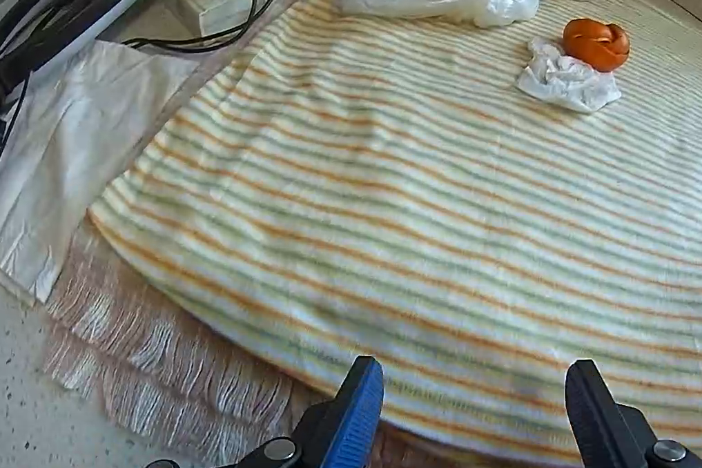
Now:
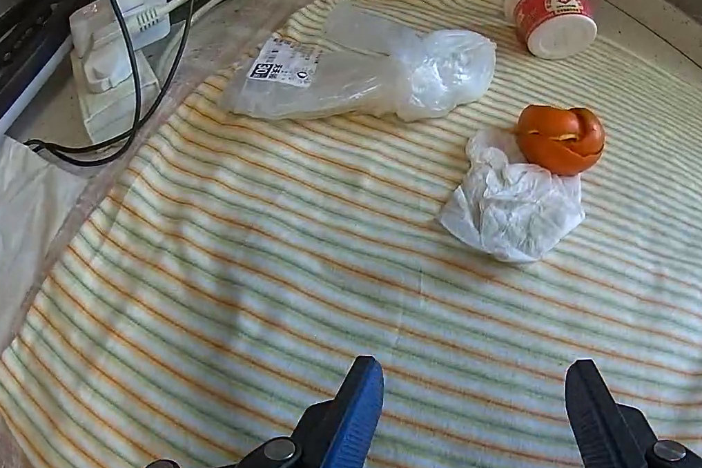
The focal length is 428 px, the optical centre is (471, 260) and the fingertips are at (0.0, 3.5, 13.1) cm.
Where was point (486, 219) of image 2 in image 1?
[552, 85]
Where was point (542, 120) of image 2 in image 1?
[584, 28]
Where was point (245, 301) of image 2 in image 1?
[378, 119]
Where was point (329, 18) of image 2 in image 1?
out of view
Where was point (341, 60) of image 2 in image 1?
out of view
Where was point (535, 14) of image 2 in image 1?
out of view
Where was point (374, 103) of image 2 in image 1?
[457, 9]
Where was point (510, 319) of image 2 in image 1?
[576, 148]
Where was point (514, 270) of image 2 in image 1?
[576, 118]
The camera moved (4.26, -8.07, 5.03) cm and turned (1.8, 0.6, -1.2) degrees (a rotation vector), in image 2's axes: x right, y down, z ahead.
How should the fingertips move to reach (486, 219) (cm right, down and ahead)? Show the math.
Same point in image 1: (552, 85)
Lens distortion: too large to triangulate
Estimated depth ≈ 20.2 cm
Right of the camera = (x - centre x) · depth / focal length = (486 - 471) · 20.2 / 428 = 0.7 cm
Down from the camera = (y - centre y) · depth / focal length = (219 - 260) · 20.2 / 428 = -1.9 cm
Offset = (right, down, depth) - fingertips = (0.7, -1.9, 20.2) - (0.0, 3.5, 13.1) = (0.7, -5.4, 7.1) cm
Is that point where the fingertips would close? no
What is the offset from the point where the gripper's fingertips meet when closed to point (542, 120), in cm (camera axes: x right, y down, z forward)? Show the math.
Same point in image 1: (584, 28)
Lens distortion: too large to triangulate
Estimated depth ≈ 22.2 cm
Right of the camera ≈ 3.8 cm
Down from the camera ≈ -7.7 cm
Offset = (right, down, depth) - fingertips = (3.8, -7.7, 22.2) - (0.0, 3.5, 13.1) = (3.8, -11.2, 9.1) cm
Is that point where the fingertips would close? no
